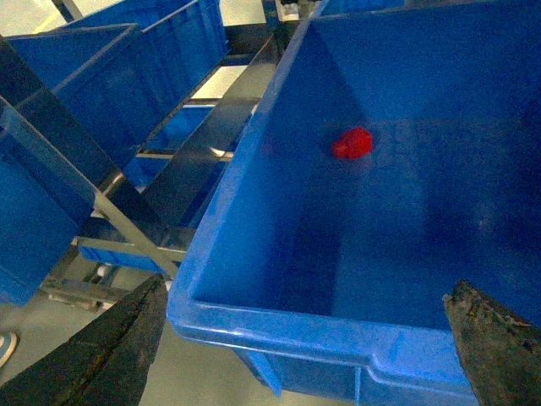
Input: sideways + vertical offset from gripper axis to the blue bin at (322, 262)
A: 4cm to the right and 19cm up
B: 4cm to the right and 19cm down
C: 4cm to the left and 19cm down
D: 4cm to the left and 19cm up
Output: B: 4cm to the right and 19cm down
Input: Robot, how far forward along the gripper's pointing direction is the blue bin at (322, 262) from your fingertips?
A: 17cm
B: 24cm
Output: B: 24cm
